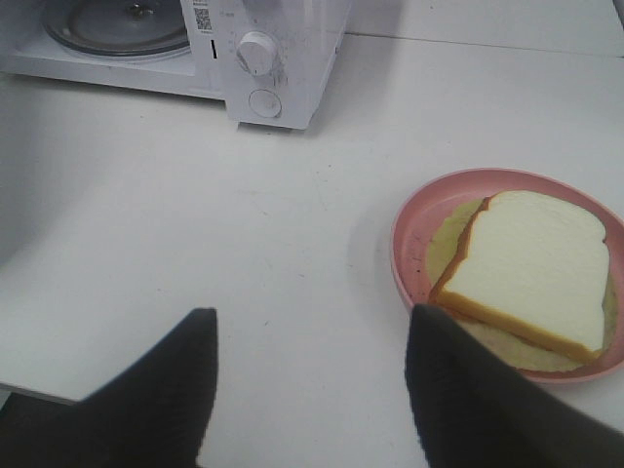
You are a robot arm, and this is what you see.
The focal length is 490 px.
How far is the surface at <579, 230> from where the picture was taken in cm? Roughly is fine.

39

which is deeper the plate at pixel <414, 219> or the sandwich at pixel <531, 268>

plate

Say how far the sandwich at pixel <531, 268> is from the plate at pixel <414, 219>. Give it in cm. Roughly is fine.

11

